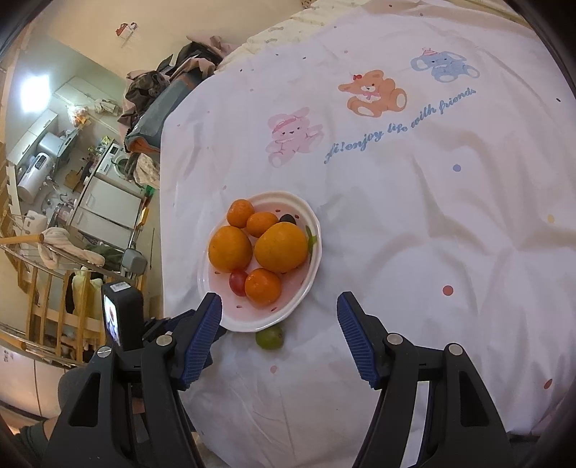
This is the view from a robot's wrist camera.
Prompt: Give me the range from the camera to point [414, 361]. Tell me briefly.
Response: The depth of point [414, 361] is 0.060 meters.

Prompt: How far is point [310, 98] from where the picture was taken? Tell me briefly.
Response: Point [310, 98] lies at roughly 0.371 meters from the camera.

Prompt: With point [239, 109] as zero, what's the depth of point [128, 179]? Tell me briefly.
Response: Relative to point [239, 109], point [128, 179] is further back by 0.300 meters.

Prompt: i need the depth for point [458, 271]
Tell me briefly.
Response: The z-distance from the camera to point [458, 271] is 0.150 meters.

